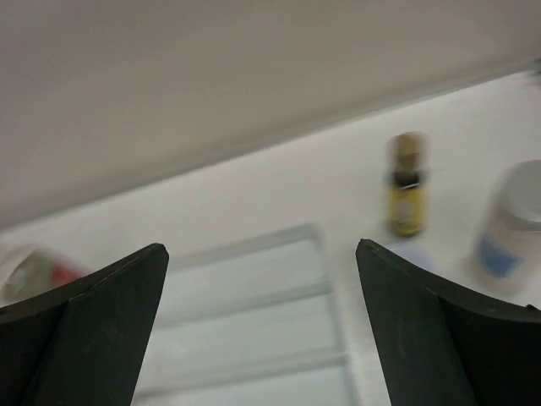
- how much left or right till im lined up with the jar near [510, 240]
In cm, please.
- Right: 20.8 centimeters
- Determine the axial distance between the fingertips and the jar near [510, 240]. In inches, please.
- 2.9 inches
